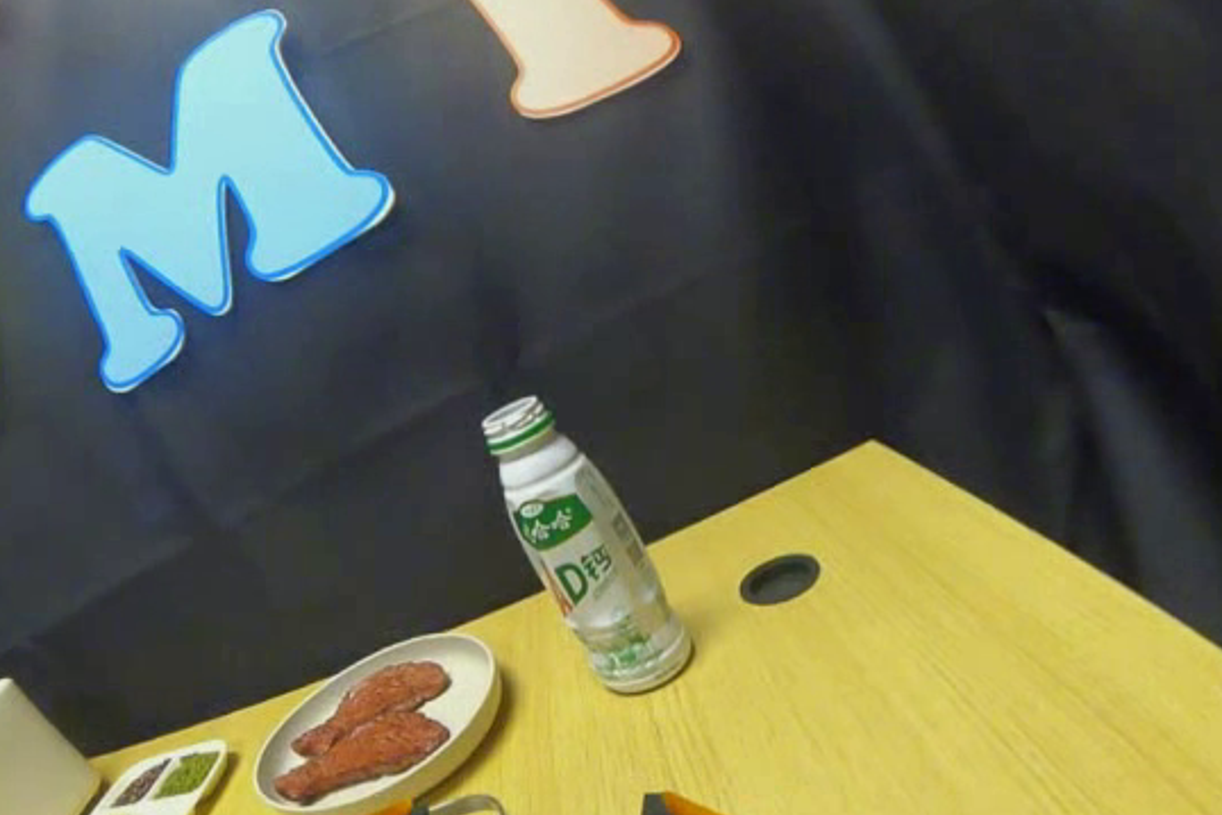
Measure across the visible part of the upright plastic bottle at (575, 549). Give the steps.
True size ≈ 6.0 cm
Opposite edges: (534, 571), (633, 519)
Apparent size = √((633 − 534)² + (571 − 519)²) = 112 px
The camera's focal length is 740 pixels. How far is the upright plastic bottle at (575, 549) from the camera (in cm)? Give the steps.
Depth = focal length × true size ÷ apparent size = 740 × 6.0 ÷ 112 = 39.6 cm
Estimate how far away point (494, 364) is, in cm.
60.8
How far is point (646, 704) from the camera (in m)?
0.401
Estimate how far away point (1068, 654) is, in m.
0.263
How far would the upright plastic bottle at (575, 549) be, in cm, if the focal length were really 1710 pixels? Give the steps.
Depth = focal length × true size ÷ apparent size = 1710 × 6.0 ÷ 112 = 91.6 cm
